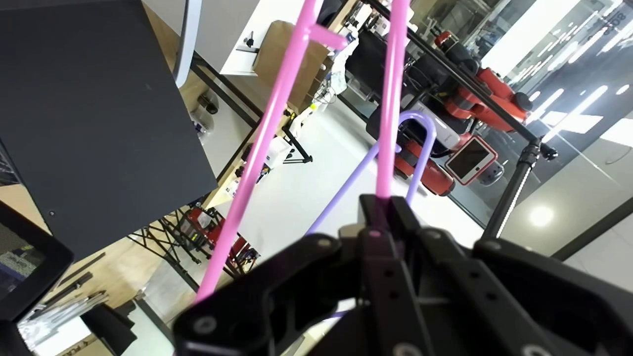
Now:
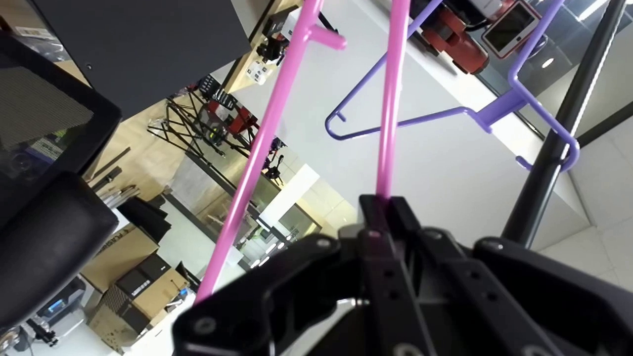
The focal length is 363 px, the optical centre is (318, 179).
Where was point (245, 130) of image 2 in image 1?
hidden
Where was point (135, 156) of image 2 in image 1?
[109, 261]
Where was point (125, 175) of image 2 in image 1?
[96, 281]
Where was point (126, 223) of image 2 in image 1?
[87, 334]
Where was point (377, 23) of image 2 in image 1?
[349, 150]
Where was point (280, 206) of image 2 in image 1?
hidden
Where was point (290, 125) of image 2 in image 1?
[267, 238]
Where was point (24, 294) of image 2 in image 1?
out of view
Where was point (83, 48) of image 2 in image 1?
[49, 197]
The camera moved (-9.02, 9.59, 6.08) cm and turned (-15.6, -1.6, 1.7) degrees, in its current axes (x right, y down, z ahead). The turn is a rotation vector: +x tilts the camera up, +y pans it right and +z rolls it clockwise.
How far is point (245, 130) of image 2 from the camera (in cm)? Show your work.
Same point in image 1: hidden, so can't triangulate
Depth by eye ≈ 346.5 cm
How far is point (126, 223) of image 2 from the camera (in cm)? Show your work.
Same point in image 1: (87, 334)
Lens distortion: small
With the camera's turn undone = (87, 334) rotated by (15.6, 1.6, -1.7) degrees = (120, 231)
Parallax in y = 231 - 223 = 8 px, too small to triangulate
Depth by eye ≈ 377.2 cm
